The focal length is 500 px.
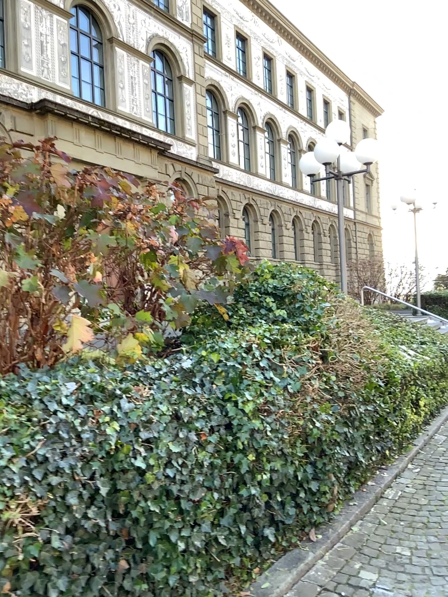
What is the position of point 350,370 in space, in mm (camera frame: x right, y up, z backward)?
(1041, -646, -4066)

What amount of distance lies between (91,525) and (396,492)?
3028 millimetres

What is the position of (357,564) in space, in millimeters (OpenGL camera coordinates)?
(828, -1683, -3064)

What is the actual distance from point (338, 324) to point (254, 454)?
70.4 inches

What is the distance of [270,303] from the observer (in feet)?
13.3

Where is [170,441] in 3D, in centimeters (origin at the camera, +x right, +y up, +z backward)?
(-25, -72, -240)

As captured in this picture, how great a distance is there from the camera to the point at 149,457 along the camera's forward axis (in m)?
2.28

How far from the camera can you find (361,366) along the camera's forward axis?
4406mm

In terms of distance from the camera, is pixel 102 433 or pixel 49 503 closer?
pixel 49 503

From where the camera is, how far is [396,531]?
137 inches

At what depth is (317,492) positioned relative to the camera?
3469 millimetres

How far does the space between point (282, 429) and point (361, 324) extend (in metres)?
2.17

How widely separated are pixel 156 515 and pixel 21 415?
0.77 meters

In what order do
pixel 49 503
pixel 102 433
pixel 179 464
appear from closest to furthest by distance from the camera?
1. pixel 49 503
2. pixel 102 433
3. pixel 179 464

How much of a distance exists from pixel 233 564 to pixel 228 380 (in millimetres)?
990

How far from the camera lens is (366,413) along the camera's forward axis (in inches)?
171

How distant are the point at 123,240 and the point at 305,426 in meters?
1.75

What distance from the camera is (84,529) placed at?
1.91 meters

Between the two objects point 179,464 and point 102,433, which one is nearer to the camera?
point 102,433

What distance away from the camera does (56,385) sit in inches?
88.1

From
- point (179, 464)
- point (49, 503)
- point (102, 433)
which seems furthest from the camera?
point (179, 464)

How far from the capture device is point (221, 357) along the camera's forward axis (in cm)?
309
